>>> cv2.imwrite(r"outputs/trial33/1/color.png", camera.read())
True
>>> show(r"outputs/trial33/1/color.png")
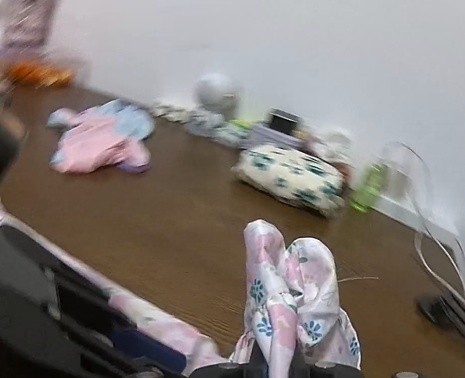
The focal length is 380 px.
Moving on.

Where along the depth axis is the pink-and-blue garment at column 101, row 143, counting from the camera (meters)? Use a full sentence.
The z-distance from the camera to the pink-and-blue garment at column 101, row 143 is 0.530 m.
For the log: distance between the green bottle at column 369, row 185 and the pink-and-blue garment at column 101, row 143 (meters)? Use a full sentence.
A string stretched from the green bottle at column 369, row 185 to the pink-and-blue garment at column 101, row 143 would measure 0.441 m.
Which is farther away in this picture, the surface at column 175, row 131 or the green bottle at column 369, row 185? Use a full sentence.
In terms of distance to the camera, between the surface at column 175, row 131 and the green bottle at column 369, row 185 the larger belongs to the surface at column 175, row 131.
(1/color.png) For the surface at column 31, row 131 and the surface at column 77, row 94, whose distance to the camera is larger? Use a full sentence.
Comparing the surface at column 31, row 131 with the surface at column 77, row 94, the object at greater depth is the surface at column 77, row 94.
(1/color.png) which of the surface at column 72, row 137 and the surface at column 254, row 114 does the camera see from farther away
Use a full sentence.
Between the surface at column 72, row 137 and the surface at column 254, row 114, the object deeper in the scene is the surface at column 254, row 114.
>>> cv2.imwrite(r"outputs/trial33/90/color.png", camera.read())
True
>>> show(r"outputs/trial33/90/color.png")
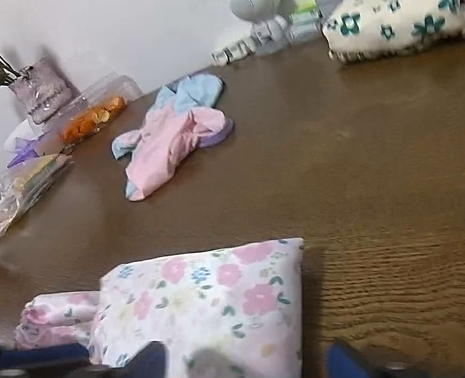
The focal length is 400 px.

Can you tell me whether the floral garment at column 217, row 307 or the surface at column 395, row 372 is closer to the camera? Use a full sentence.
Between the floral garment at column 217, row 307 and the surface at column 395, row 372, the one closer to the camera is the surface at column 395, row 372.
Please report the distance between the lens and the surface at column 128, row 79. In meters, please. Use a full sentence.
From the lens, the surface at column 128, row 79 is about 0.926 m away.
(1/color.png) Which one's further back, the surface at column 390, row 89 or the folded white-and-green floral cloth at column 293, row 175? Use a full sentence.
Of the surface at column 390, row 89 and the folded white-and-green floral cloth at column 293, row 175, the camera is farther from the surface at column 390, row 89.
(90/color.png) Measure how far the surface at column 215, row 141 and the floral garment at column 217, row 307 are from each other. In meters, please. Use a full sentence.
A straight line from the surface at column 215, row 141 to the floral garment at column 217, row 307 would be 0.272 m long.
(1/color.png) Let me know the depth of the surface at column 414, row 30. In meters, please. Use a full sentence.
The distance between the camera and the surface at column 414, row 30 comes out to 0.608 m.
